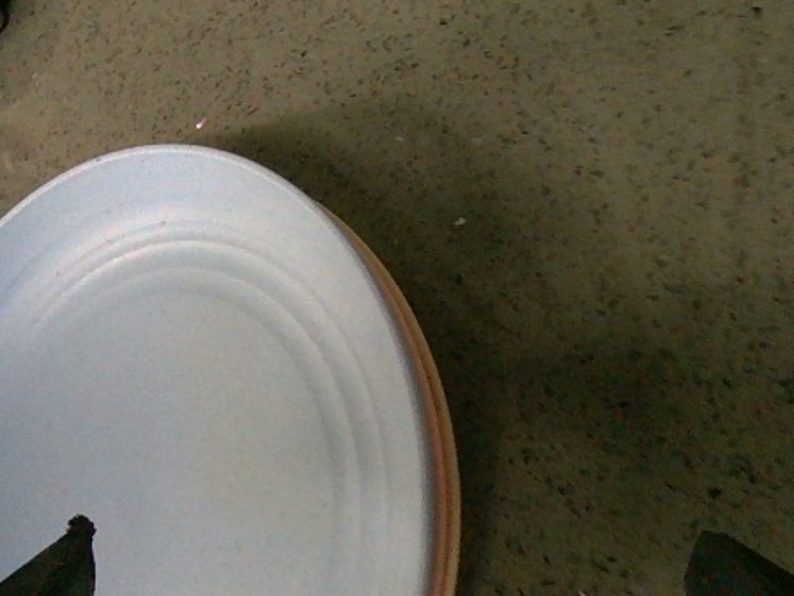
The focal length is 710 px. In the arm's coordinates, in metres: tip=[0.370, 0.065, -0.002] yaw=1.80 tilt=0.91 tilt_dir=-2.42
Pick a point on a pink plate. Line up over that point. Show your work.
Pink plate: pixel (441, 494)
Where the gripper would land: (548, 563)
Gap right in the image ≈ -0.015 m
Gap up in the image ≈ 0.015 m
Image right, in the arm's axes = (cos(yaw), sin(yaw)) = (cos(1.80), sin(1.80)) = (-0.227, 0.974)
Image up, in the arm's axes = (-sin(yaw), cos(yaw)) = (-0.974, -0.227)
Move = gap right * image right + gap up * image up = -0.015 * (-0.227, 0.974) + 0.015 * (-0.974, -0.227) = (-0.011, -0.018) m
Goal = tip + move = (0.370, 0.065) + (-0.011, -0.018) = (0.359, 0.047) m
Distance to move = sqrt((-0.011)^2 + (-0.018)^2) = 0.021 m
Lined up already (within 0.02 m)? 0.021 >= 0.02, so no
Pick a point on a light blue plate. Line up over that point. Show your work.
Light blue plate: pixel (158, 511)
Where the gripper would land: (548, 563)
Gap right in the image ≈ -0.115 m
Gap up in the image ≈ 0.014 m
Image right, in the arm's axes = (cos(yaw), sin(yaw)) = (cos(1.80), sin(1.80)) = (-0.227, 0.974)
Image up, in the arm's axes = (-sin(yaw), cos(yaw)) = (-0.974, -0.227)
Move = gap right * image right + gap up * image up = -0.115 * (-0.227, 0.974) + 0.014 * (-0.974, -0.227) = (0.012, -0.115) m
Goal = tip + move = (0.370, 0.065) + (0.012, -0.115) = (0.382, -0.050) m
Distance to move = sqrt(0.012^2 + (-0.115)^2) = 0.116 m
Lined up already (within 0.02 m)? 0.116 >= 0.02, so no
